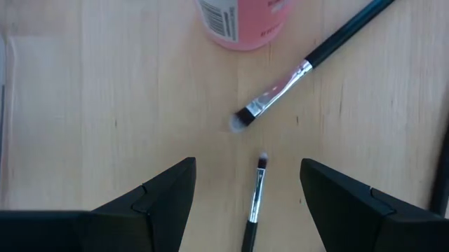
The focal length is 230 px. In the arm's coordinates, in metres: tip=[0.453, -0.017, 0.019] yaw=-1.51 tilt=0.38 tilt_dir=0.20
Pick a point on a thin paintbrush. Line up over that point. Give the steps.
Thin paintbrush: at (254, 204)
Going straight down, the gripper lands at: (246, 163)
Error right in the picture: about 0.004 m
Error up in the picture: about -0.022 m
Picture right, in the arm's axes = (cos(yaw), sin(yaw)) = (cos(-1.51), sin(-1.51)) = (0.061, -0.998)
Picture up, in the arm's axes = (-sin(yaw), cos(yaw)) = (0.998, 0.061)
Move = error right * picture right + error up * picture up = 0.004 * (0.061, -0.998) + (-0.022) * (0.998, 0.061) = (-0.022, -0.005) m
Target = tip + move = (0.453, -0.017) + (-0.022, -0.005) = (0.431, -0.022) m
Length of the move = sqrt((-0.022)^2 + (-0.005)^2) = 0.023 m
Lined up already (within 0.02 m)? 0.023 >= 0.02, so no
